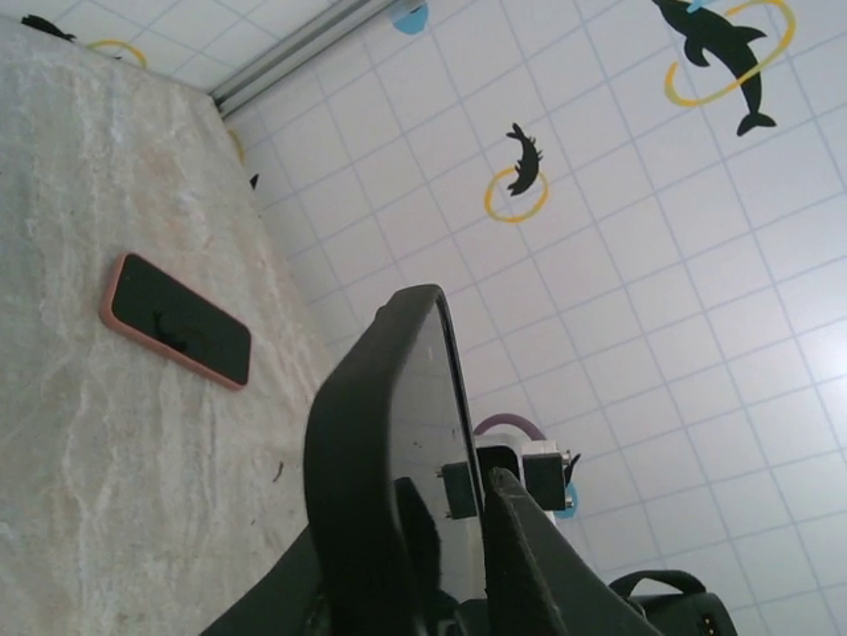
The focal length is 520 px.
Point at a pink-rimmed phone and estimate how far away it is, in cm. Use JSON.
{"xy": [148, 305], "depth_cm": 42.0}
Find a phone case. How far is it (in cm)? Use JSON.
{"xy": [107, 317], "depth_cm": 38.7}
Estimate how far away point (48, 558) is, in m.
0.297
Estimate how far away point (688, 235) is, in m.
0.602
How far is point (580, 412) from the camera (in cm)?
67.2
